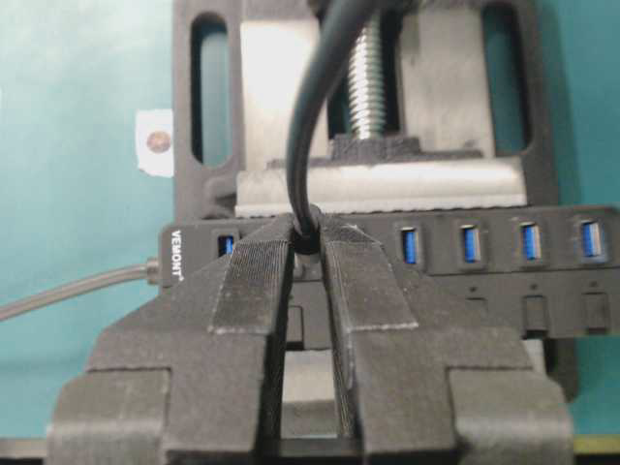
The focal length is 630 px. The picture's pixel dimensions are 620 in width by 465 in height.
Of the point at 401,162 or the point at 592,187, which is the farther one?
the point at 592,187

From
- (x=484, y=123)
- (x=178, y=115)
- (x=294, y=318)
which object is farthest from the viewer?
(x=178, y=115)

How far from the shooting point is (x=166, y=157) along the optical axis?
0.28 metres

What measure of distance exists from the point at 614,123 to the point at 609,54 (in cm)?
3.2

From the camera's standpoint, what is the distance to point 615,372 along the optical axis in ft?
0.86

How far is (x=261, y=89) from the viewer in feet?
0.82

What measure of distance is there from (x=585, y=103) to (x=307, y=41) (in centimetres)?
12.9

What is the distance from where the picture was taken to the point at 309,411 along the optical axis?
0.21 metres

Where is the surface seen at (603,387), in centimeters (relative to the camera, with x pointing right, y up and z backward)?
(12.4, -6.2, -26.2)

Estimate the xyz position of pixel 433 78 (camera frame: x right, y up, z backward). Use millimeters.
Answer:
(51, 65, -253)

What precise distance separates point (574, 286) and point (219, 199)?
0.14 meters

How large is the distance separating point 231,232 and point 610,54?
195 millimetres

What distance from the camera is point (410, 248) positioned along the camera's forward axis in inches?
8.51

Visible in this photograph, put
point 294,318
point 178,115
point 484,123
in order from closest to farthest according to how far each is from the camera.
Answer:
point 294,318 → point 484,123 → point 178,115

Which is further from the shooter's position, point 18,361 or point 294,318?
point 18,361

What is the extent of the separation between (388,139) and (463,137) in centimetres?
3.8

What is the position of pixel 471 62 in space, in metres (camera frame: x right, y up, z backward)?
(0.067, 0.072, -0.254)

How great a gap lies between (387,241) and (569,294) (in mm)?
64

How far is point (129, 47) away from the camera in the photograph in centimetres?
28.5

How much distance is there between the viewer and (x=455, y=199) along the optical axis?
0.22m

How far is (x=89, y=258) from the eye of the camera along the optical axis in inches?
10.66

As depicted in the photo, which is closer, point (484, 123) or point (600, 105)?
point (484, 123)

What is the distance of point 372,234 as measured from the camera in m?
0.21
